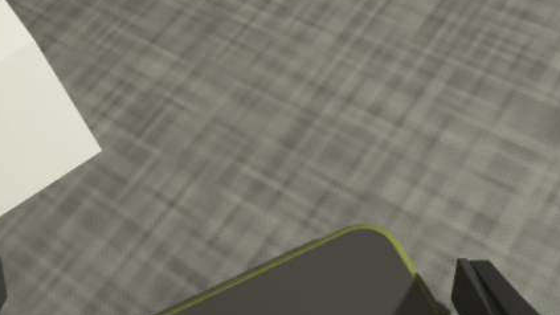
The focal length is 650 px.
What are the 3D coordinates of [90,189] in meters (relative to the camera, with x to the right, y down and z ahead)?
(-0.054, 0.009, 0.184)

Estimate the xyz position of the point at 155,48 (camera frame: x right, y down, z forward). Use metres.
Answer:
(-0.040, -0.035, 0.210)

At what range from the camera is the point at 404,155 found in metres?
0.181

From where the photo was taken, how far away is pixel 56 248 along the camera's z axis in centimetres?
17.5

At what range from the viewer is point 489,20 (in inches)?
7.96

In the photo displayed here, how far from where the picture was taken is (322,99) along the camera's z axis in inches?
7.59

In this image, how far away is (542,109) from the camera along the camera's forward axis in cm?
18.4

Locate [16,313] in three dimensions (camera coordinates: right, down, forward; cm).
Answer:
(-6.9, 4.1, 16.6)

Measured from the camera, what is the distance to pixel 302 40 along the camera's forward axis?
205mm

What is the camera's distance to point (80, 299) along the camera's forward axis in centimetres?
16.7

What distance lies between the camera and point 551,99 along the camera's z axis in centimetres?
18.6

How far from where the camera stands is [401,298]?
0.152 m

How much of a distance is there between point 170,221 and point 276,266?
0.116 ft

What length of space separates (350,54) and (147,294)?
3.67 inches
